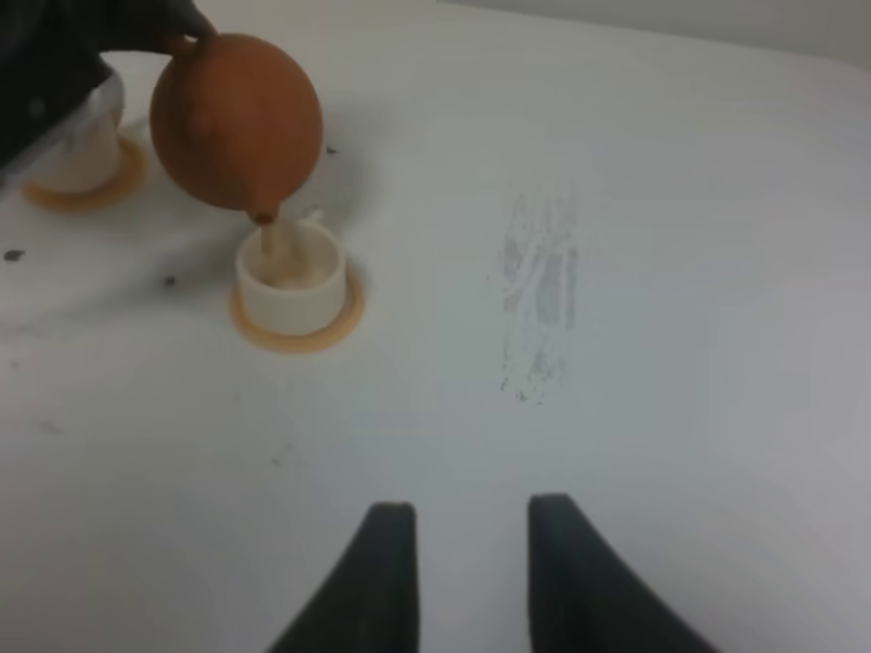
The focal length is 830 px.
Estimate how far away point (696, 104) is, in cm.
63.4
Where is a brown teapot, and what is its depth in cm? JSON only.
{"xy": [237, 121], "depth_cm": 37.0}
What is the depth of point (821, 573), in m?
0.093
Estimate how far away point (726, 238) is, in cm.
53.9
